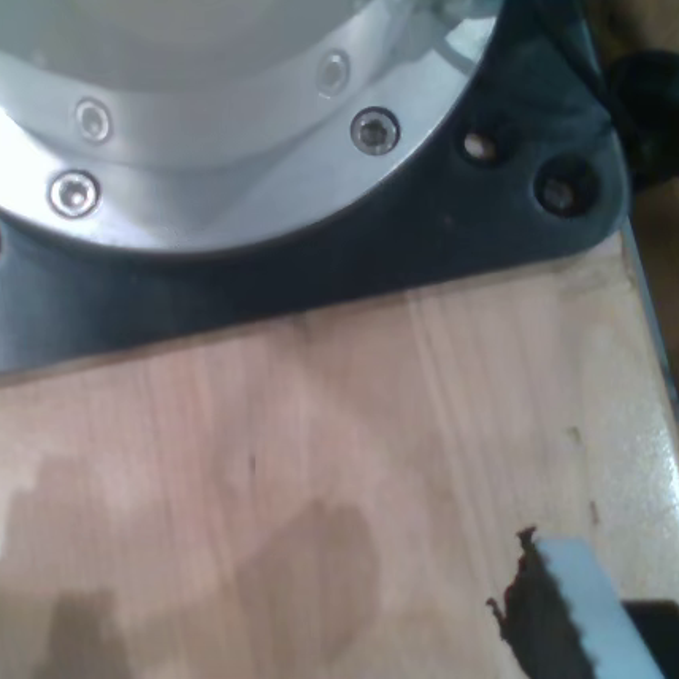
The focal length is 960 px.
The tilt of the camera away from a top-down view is 5 deg.
